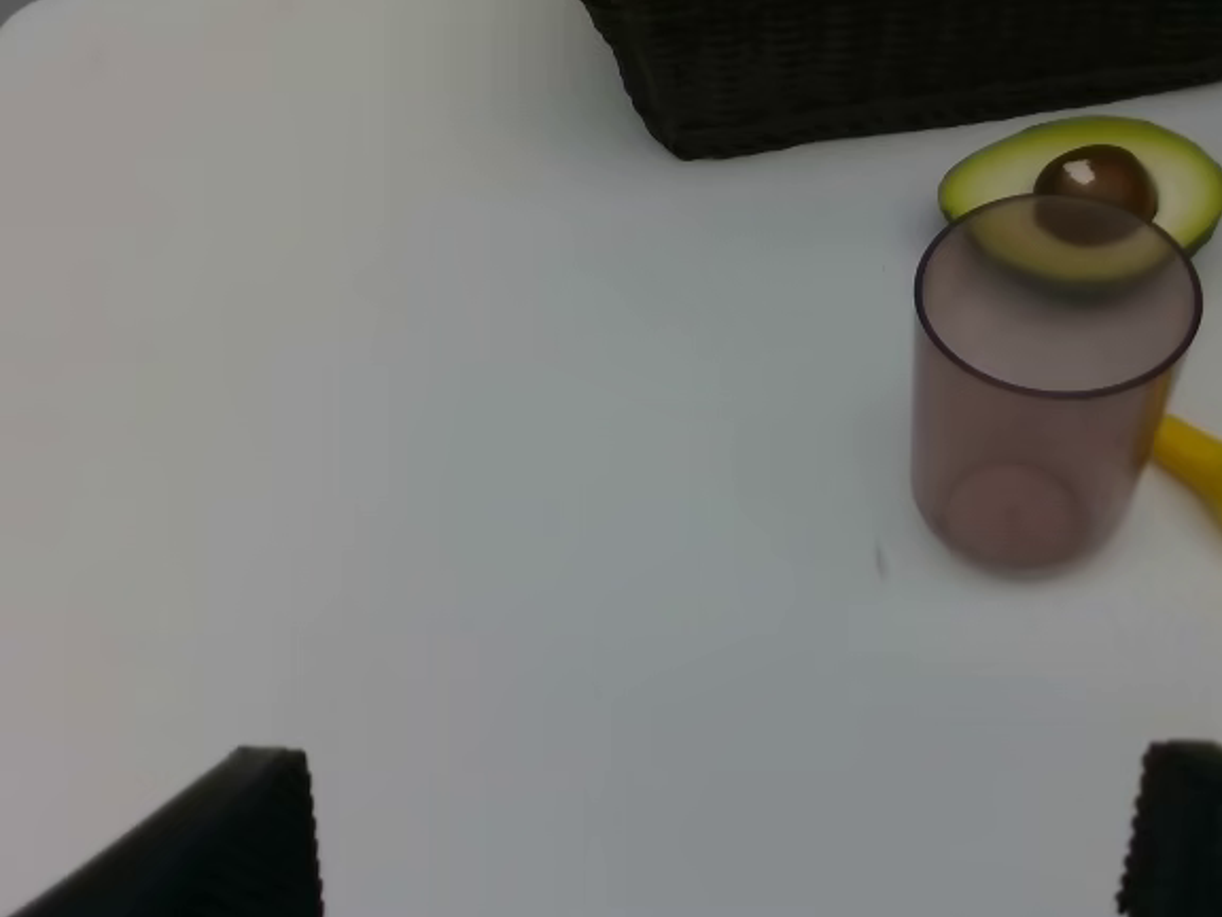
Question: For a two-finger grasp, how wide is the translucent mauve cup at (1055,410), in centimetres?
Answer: 6.1 centimetres

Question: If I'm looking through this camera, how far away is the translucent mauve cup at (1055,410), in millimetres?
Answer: 301 millimetres

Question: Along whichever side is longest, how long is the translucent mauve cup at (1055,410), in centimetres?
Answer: 10.4 centimetres

